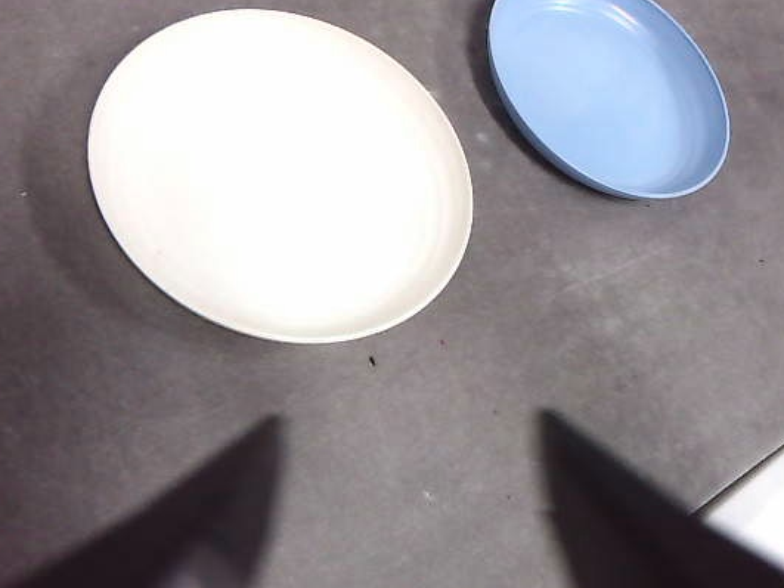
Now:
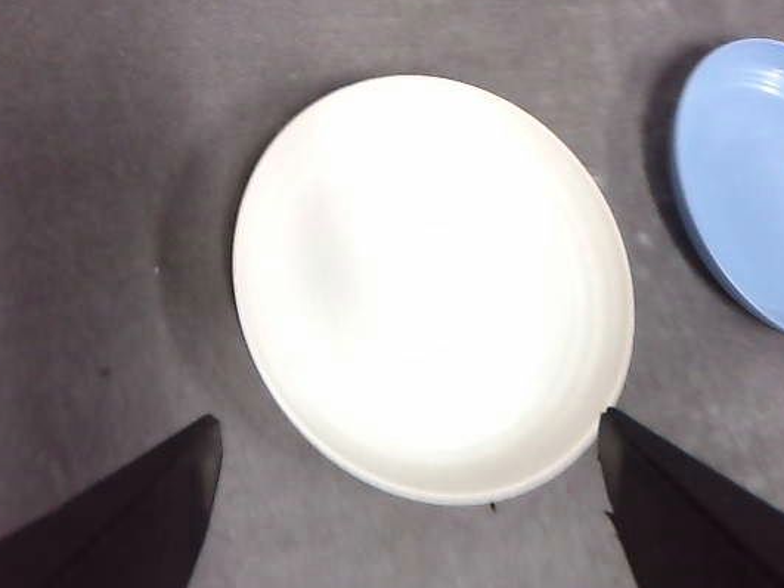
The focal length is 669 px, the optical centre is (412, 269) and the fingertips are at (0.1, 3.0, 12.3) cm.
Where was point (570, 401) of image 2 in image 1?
[427, 262]
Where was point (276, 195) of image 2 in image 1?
[126, 109]
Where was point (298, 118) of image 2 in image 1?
[138, 48]
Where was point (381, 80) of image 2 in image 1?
[213, 14]
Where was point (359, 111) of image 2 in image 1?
[197, 42]
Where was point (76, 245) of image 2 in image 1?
out of view
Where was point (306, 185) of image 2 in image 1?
[155, 106]
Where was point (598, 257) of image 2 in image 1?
[436, 147]
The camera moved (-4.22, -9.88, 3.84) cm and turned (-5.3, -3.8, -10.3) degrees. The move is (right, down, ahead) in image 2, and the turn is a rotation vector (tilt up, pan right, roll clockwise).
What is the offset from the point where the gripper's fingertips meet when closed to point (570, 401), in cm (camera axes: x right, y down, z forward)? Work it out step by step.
In image 1: (427, 262)
Lens distortion: small
With the camera's turn undone = (427, 262) rotated by (5.3, 3.8, 10.3) degrees = (478, 207)
Parallax in y = 207 - 401 = -194 px
Pixels from centre = 207 - 269 = -62 px
Depth = (focal length * move down - pixels from centre * move ahead) / parallax = (669 * (-9.88) - (-62) * 3.84) / (-194) = (-6609.72 - (-238.08)) / (-194) = -6371.64 / (-194) = 32.8 cm
Right of the camera = (x - centre x) * depth / focal length = (570 - 412) * 32.8 / 669 = 7.7 cm
Down from the camera = (y - centre y) * depth / focal length = (401 - 269) * 32.8 / 669 = 6.5 cm
Offset = (right, down, depth) - fingertips = (7.7, 6.5, 32.8) - (0.1, 3.0, 12.3) = (7.6, 3.5, 20.5) cm
Between the fingers? no
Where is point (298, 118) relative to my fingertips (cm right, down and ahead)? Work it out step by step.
In image 1: (138, 48)
Lens distortion: small
With the camera's turn undone = (138, 48) rotated by (5.3, 3.8, 10.3) degrees = (229, -60)
Parallax in y = -60 - 118 = -178 px
Pixels from centre = -60 - 269 = -329 px
Depth = (focal length * move down - pixels from centre * move ahead) / parallax = (669 * (-9.88) - (-329) * 3.84) / (-178) = (-6609.72 - (-1263.36)) / (-178) = -5346.36 / (-178) = 30.0 cm
Right of the camera = (x - centre x) * depth / focal length = (298 - 412) * 30.0 / 669 = -5.1 cm
Down from the camera = (y - centre y) * depth / focal length = (118 - 269) * 30.0 / 669 = -6.8 cm
Offset = (right, down, depth) - fingertips = (-5.1, -6.8, 30.0) - (0.1, 3.0, 12.3) = (-5.2, -9.8, 17.7) cm
Between the fingers? no
